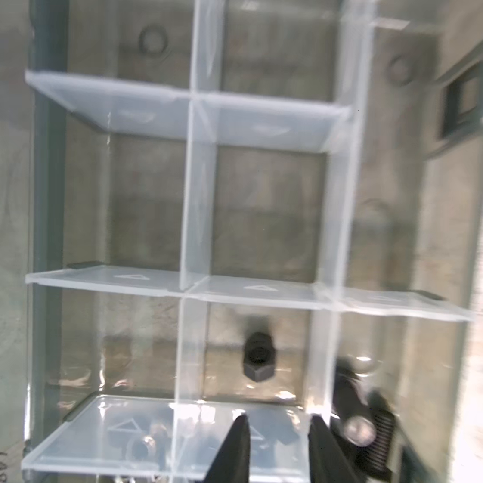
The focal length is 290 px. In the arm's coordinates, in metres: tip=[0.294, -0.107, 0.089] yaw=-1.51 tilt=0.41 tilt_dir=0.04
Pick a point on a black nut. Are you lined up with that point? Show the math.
Black nut: pixel (259, 351)
Where the gripper would land: (274, 355)
Error right in the picture ≈ -0.009 m
Error up in the picture ≈ 0.000 m
Picture right, in the arm's axes = (cos(yaw), sin(yaw)) = (cos(-1.51), sin(-1.51)) = (0.061, -0.998)
Picture up, in the arm's axes = (-sin(yaw), cos(yaw)) = (0.998, 0.061)
Move = error right · picture right + error up · picture up = -0.009 · (0.061, -0.998) + 0.000 · (0.998, 0.061) = (-0.001, 0.009) m
Goal = tip + move = (0.294, -0.107) + (-0.001, 0.009) = (0.293, -0.098) m
Length of the move = √((-0.001)² + 0.009²) = 0.009 m
Lined up (within 0.02 m)? 0.009 < 0.02, so yes
